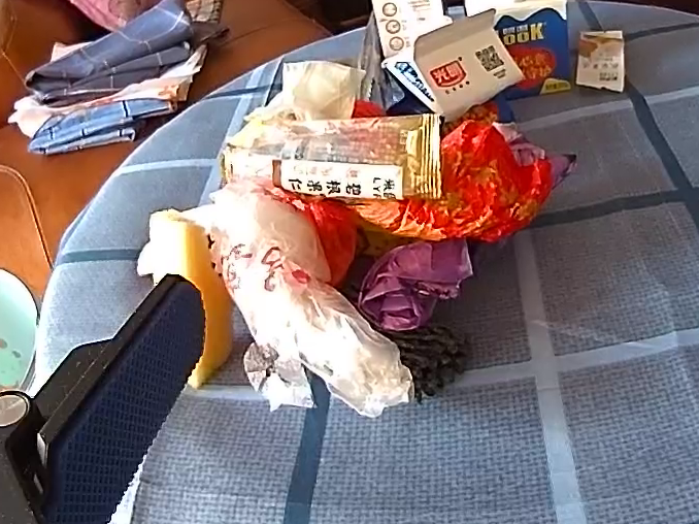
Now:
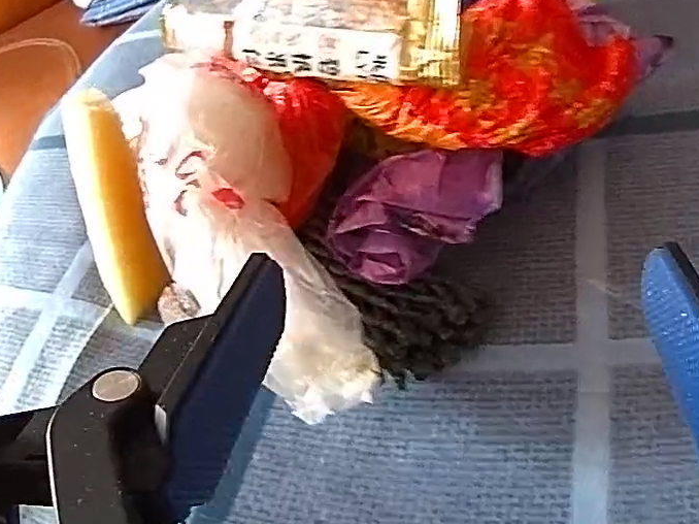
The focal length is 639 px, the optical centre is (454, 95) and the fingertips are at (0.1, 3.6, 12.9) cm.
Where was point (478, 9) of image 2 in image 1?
[446, 146]
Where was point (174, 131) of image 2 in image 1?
[251, 236]
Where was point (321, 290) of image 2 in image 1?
[371, 331]
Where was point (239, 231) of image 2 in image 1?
[308, 299]
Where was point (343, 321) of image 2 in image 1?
[388, 350]
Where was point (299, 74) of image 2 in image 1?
[329, 195]
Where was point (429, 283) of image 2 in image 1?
[431, 327]
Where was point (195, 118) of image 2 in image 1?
[267, 226]
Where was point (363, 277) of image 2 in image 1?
[385, 328]
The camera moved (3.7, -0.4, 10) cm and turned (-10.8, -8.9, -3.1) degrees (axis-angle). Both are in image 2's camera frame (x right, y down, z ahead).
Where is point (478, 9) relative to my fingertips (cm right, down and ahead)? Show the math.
Match in image 1: (446, 146)
Lens distortion: small
Without the rotation = (446, 146) rotated by (10.8, 8.9, 3.1) degrees = (547, 27)
Shift in x = 547 - 478 = 69 px
Pixels from centre = 547 - 454 = 93 px
Depth = (focal length * move right - pixels from centre * move ahead) / shift = (639 * 3.7 - 93 * 10) / 69 = (2364.3 - 930) / 69 = 1434.3 / 69 = 20.8 cm
Right of the camera = (x - centre x) * depth / focal length = (478 - 454) * 20.8 / 639 = 0.8 cm
Down from the camera = (y - centre y) * depth / focal length = (9 - 95) * 20.8 / 639 = -2.8 cm
Offset = (right, down, depth) - fingertips = (0.8, -2.8, 20.8) - (0.1, 3.6, 12.9) = (0.7, -6.4, 7.9) cm
If I closed now, would that point be between the fingertips? no
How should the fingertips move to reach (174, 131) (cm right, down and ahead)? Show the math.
Match in image 1: (251, 236)
Lens distortion: large, but it mostly cancels out here
Without the rotation = (251, 236) rotated by (10.8, 8.9, 3.1) degrees = (356, 103)
Shift in x = 356 - 174 = 182 px
Pixels from centre = 356 - 454 = -98 px
Depth = (focal length * move right - pixels from centre * move ahead) / shift = (639 * 3.7 - (-98) * 10) / 182 = (2364.3 - (-980)) / 182 = 3344.3 / 182 = 18.4 cm
Right of the camera: about -8.7 cm
Down from the camera: about 1.1 cm
Offset = (right, down, depth) - fingertips = (-8.7, 1.1, 18.4) - (0.1, 3.6, 12.9) = (-8.8, -2.5, 5.5) cm
If I closed now, would that point be between the fingertips? no
